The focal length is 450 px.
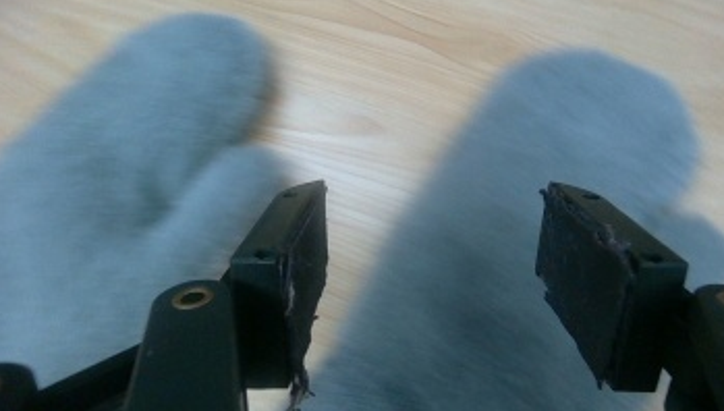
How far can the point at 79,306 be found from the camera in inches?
6.25

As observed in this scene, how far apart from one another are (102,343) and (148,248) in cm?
3.4

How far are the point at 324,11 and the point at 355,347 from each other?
17.0 cm

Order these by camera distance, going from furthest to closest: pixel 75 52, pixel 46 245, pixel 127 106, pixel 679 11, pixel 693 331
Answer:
pixel 75 52, pixel 679 11, pixel 127 106, pixel 46 245, pixel 693 331

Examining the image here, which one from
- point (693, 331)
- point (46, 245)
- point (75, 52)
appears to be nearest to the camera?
point (693, 331)

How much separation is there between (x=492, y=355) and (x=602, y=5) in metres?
0.184

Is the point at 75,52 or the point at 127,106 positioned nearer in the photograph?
the point at 127,106

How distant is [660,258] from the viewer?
6.5 cm

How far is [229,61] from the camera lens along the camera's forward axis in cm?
19.9

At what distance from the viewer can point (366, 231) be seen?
18.8cm

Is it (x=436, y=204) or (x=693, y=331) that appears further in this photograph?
(x=436, y=204)

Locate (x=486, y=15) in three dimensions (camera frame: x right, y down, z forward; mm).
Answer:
(64, -97, 225)

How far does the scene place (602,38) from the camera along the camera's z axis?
21.2 centimetres

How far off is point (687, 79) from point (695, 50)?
0.019 meters

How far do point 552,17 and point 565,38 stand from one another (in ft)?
0.047

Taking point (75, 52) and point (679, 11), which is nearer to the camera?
point (679, 11)

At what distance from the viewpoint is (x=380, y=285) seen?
0.178m

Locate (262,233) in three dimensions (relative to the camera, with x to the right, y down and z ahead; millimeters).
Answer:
(-17, 5, 80)

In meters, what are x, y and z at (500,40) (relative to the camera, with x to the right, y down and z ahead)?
(0.069, -0.082, 0.218)

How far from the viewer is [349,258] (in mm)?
184

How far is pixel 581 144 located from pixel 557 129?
0.49 inches

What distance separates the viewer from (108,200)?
0.172m

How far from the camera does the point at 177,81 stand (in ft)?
0.629
